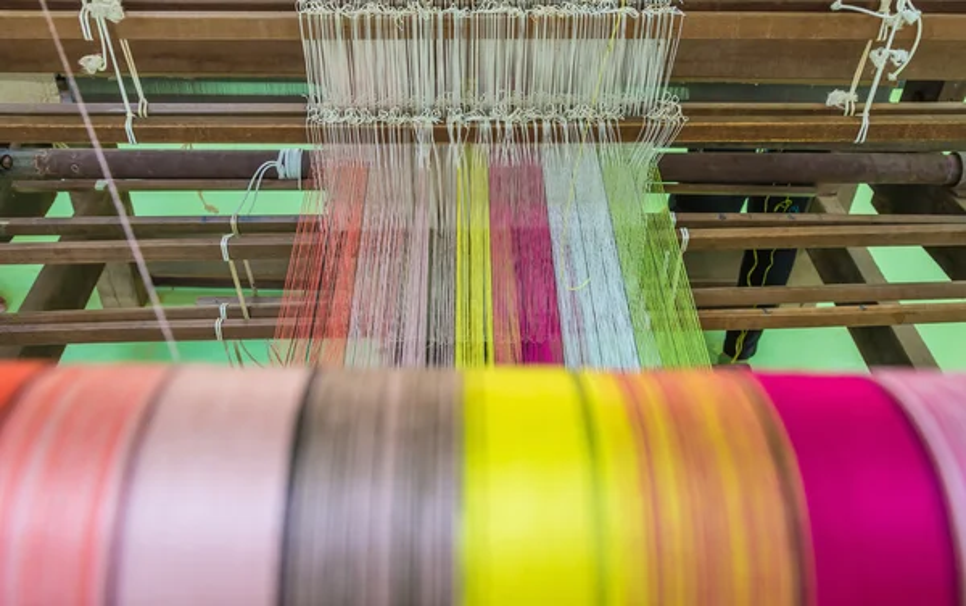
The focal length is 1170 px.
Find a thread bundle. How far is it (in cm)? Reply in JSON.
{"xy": [488, 263], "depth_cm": 149.9}
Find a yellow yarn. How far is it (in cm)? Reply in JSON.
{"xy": [474, 263], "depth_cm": 150.2}
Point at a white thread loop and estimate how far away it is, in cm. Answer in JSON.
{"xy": [219, 329], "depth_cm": 161.2}
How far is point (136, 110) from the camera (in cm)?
151.5
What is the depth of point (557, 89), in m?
1.549
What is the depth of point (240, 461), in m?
0.906
